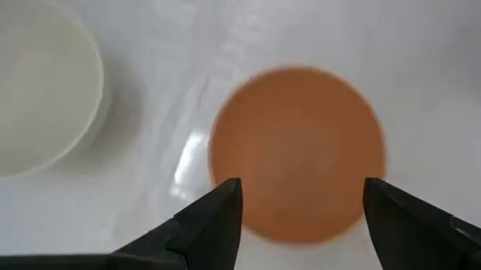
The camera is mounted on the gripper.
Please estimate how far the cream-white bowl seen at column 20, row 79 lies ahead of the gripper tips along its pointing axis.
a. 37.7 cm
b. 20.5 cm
b
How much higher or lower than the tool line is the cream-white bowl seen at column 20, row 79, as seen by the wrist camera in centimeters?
Up 0.9 cm.
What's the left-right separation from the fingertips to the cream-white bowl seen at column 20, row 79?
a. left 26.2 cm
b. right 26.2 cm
a
